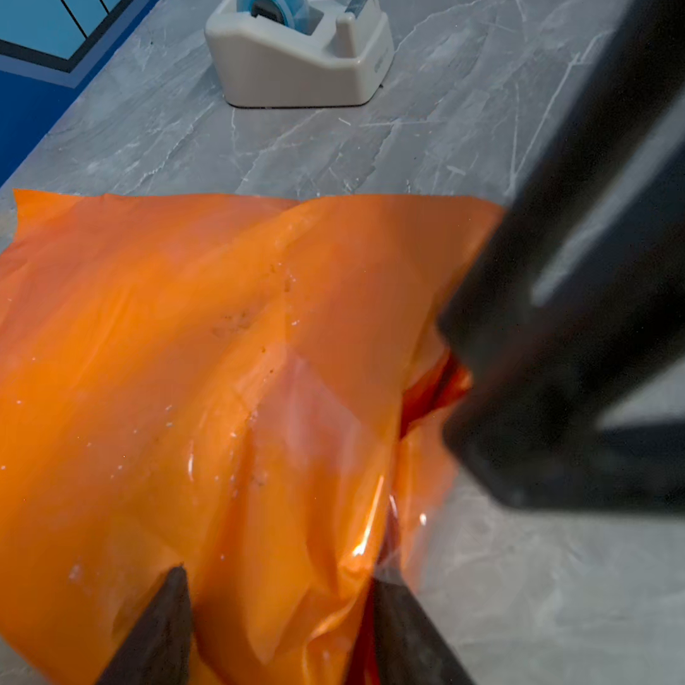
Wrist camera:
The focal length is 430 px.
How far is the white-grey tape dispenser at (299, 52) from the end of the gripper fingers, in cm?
About 28.0cm straight-line.
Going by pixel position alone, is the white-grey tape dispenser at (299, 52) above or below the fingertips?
In the picture, the white-grey tape dispenser at (299, 52) is above the fingertips.
